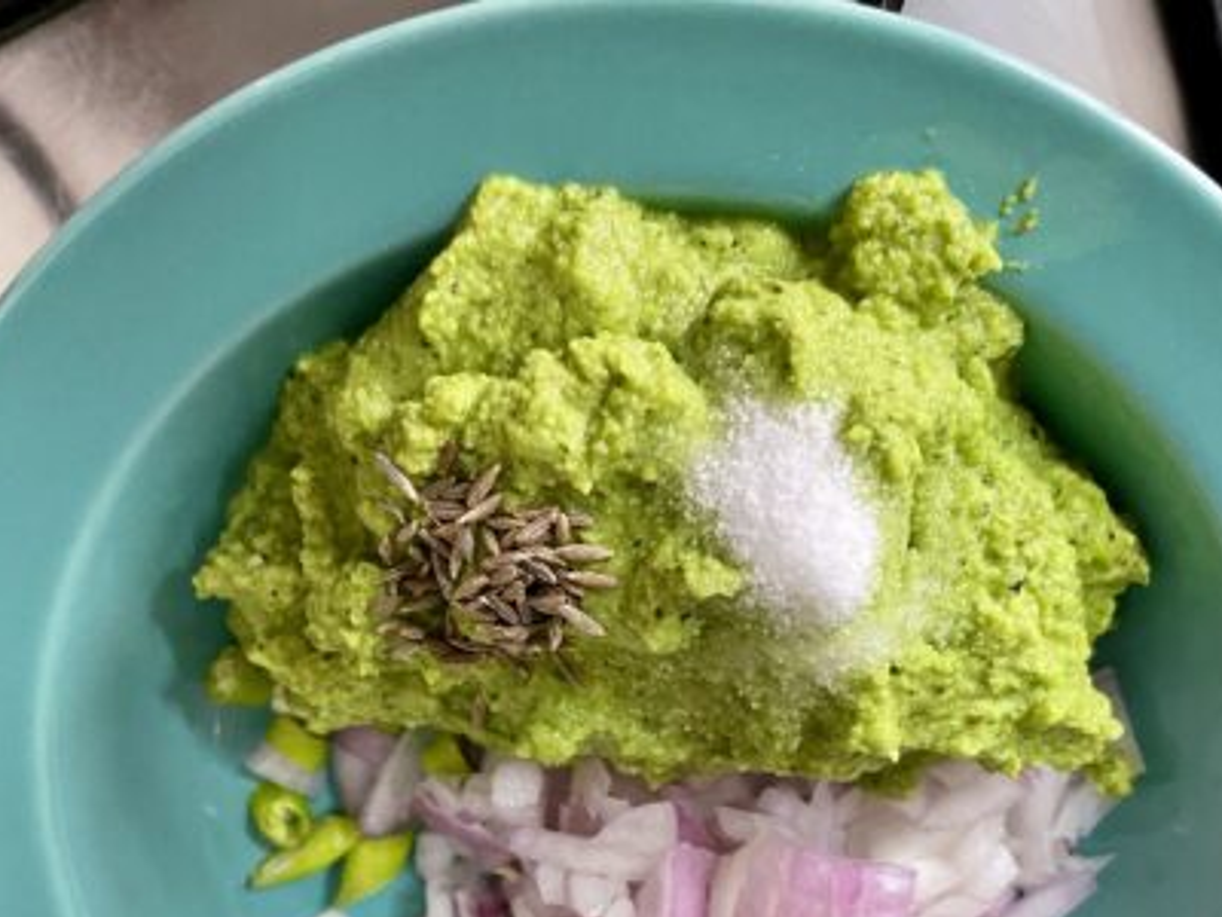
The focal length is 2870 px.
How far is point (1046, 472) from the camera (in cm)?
28.3
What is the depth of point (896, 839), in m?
0.30
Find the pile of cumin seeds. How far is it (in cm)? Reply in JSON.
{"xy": [484, 570], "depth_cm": 26.8}
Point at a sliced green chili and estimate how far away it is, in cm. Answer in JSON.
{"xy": [310, 854], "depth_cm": 31.1}
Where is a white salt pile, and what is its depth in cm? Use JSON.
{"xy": [792, 511], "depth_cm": 26.2}
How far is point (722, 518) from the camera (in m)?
0.26
